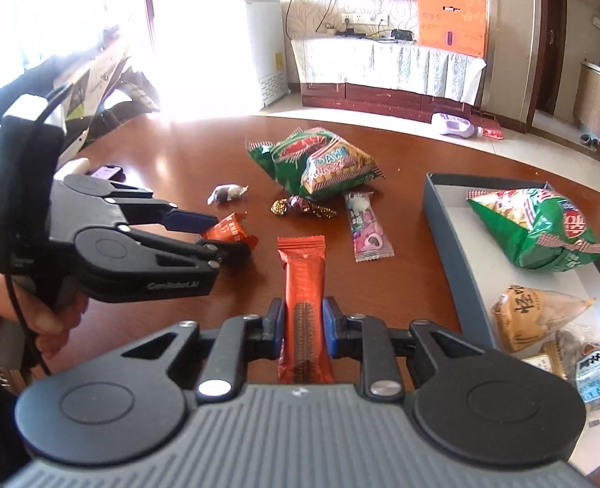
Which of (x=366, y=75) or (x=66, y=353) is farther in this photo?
(x=366, y=75)

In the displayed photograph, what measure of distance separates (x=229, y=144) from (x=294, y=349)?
406 millimetres

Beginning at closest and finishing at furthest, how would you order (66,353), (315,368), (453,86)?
1. (315,368)
2. (66,353)
3. (453,86)

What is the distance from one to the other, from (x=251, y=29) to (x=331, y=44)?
20.74 inches

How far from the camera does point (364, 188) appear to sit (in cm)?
32.8

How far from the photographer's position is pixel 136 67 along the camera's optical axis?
99.1 cm

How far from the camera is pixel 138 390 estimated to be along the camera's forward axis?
5.3 cm

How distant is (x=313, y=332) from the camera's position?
121 millimetres

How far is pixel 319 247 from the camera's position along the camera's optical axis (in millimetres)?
161

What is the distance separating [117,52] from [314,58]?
1.262 m

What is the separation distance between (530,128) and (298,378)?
2445 millimetres

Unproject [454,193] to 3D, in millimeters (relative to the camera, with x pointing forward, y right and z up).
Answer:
(273, 164, 52)

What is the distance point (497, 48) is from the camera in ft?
4.240

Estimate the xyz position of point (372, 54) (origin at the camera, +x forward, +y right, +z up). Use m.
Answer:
(1.457, 0.445, 1.151)

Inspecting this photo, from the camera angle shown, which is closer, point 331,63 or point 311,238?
point 311,238

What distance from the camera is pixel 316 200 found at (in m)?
0.304

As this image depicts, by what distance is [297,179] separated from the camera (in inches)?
11.77

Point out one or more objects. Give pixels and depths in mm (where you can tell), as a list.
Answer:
- pink-and-white strip pack [367, 227]: 267 mm
- tan bag [532, 318]: 135 mm
- phone [106, 172]
- grey box [446, 235]: 219 mm
- green chip bag [320, 161]: 279 mm
- long orange-red bar [302, 275]: 146 mm
